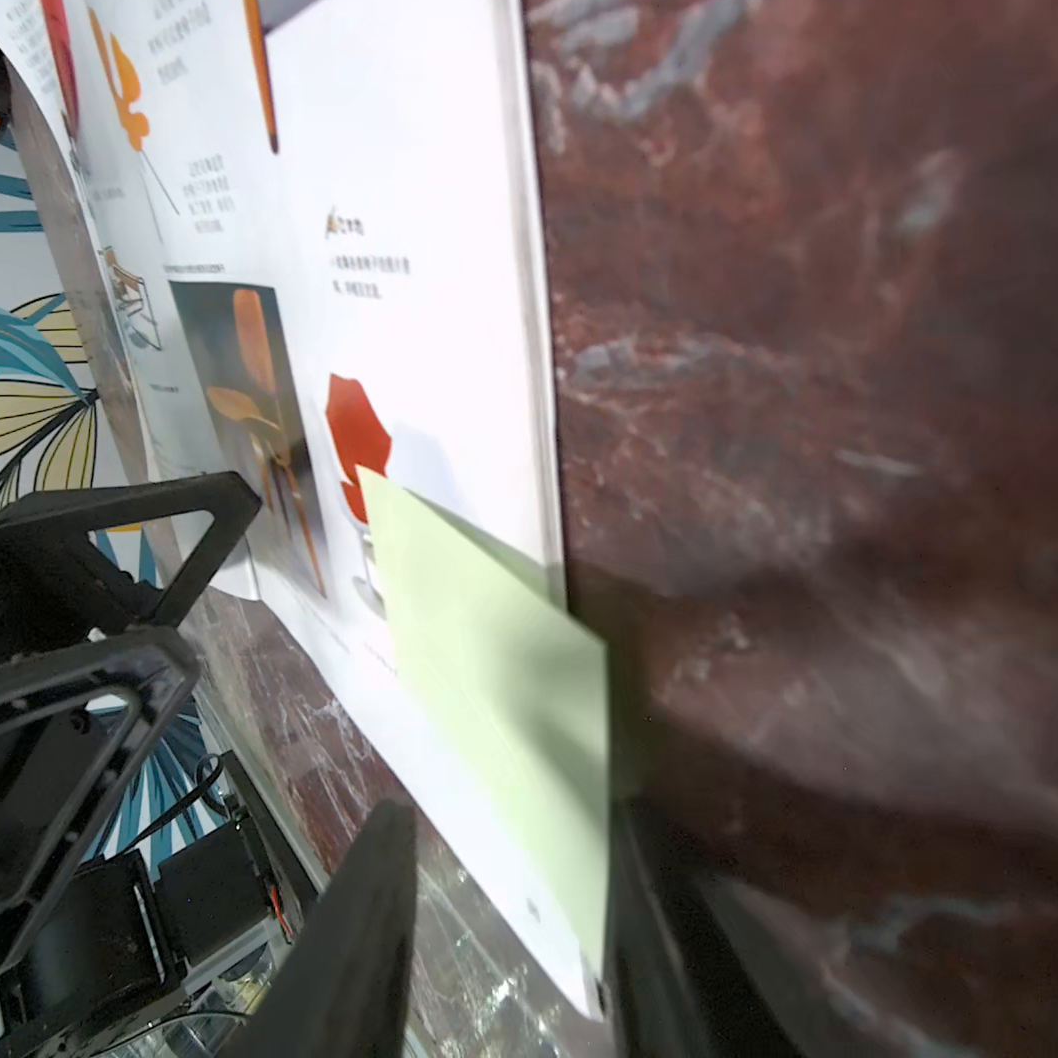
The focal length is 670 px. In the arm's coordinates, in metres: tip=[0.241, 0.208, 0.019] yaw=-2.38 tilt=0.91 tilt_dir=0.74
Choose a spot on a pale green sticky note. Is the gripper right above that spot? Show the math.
Pale green sticky note: at (499, 664)
Where the gripper would land: (578, 782)
Error right in the image ≈ -0.021 m
Error up in the image ≈ 0.007 m
Image right, in the arm's axes = (cos(yaw), sin(yaw)) = (cos(-2.38), sin(-2.38)) = (-0.724, -0.690)
Image up, in the arm's axes = (-sin(yaw), cos(yaw)) = (0.690, -0.724)
Move = error right · image right + error up · image up = -0.021 · (-0.724, -0.690) + 0.007 · (0.690, -0.724) = (0.020, 0.009) m
New position = tip + move = (0.241, 0.208) + (0.020, 0.009) = (0.261, 0.217) m
Length of the move = √(0.020² + 0.009²) = 0.022 m
Lined up (within 0.02 m)? 0.022 ≥ 0.02, so no
